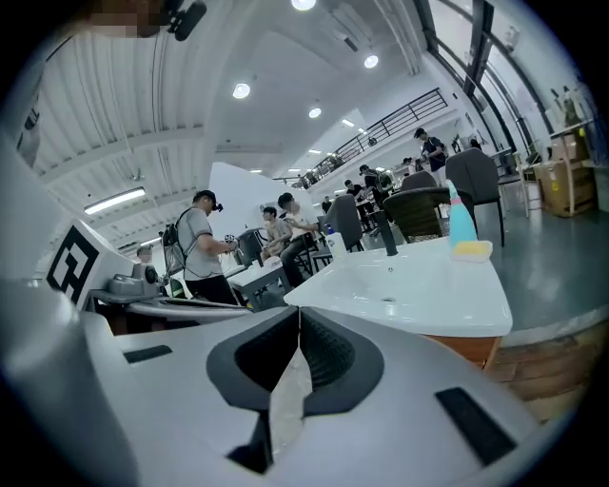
Of the spot at pixel (179, 159) and the spot at pixel (355, 224), the shallower in depth is the spot at pixel (355, 224).
The distance between the lens and the spot at pixel (396, 303) is 0.26 m.
In camera coordinates, the spot at pixel (302, 235) has a depth of 1.74 m.
In the real scene, the spot at pixel (228, 332) and the spot at pixel (355, 224) are separated by 1.18 m, point to point.
From the viewpoint of this photo, the spot at pixel (201, 167) is 2.10 m away.
